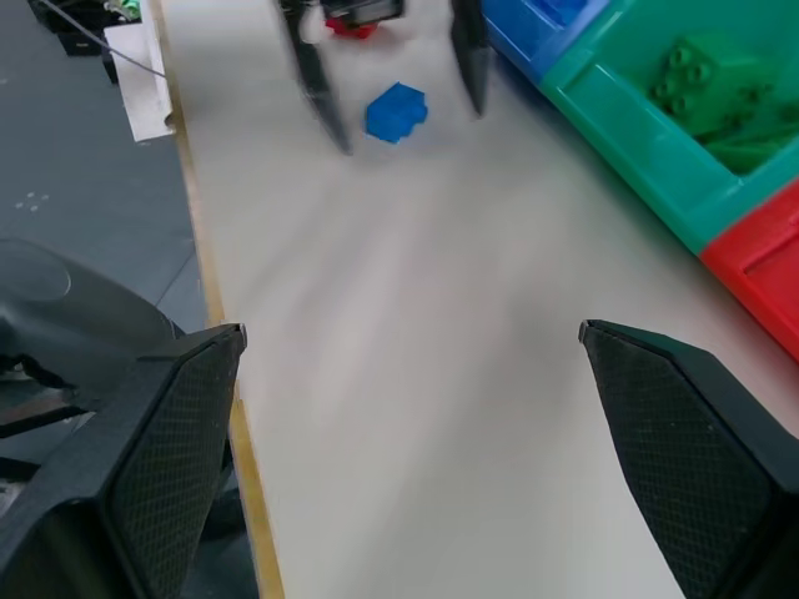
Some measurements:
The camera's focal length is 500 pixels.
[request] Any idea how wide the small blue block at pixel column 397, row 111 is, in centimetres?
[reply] 2.5 cm.
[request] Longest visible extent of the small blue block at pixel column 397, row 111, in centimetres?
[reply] 3.6 cm.
